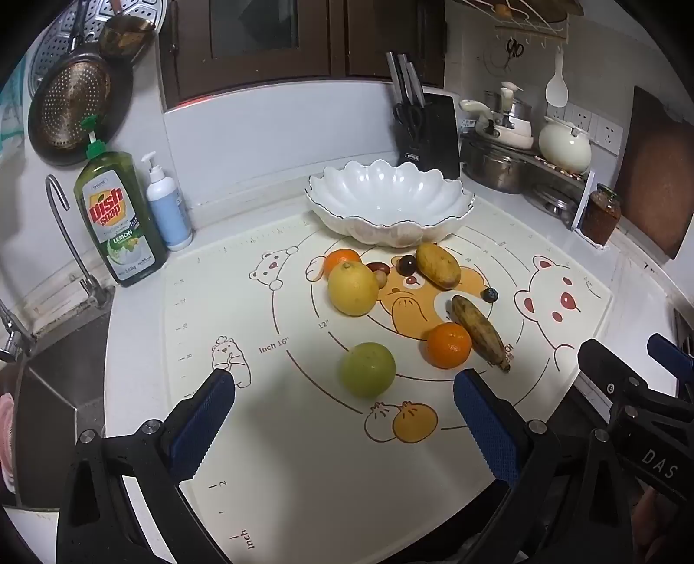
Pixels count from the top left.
- the green fruit at (368,369) width (real): 0.05m
- camera-nearest of the lemon and the pump bottle: the lemon
- line length the printed mat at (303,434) to the white scalloped bowl at (385,203): 0.43m
- more distant of the knife block / the browned banana: the knife block
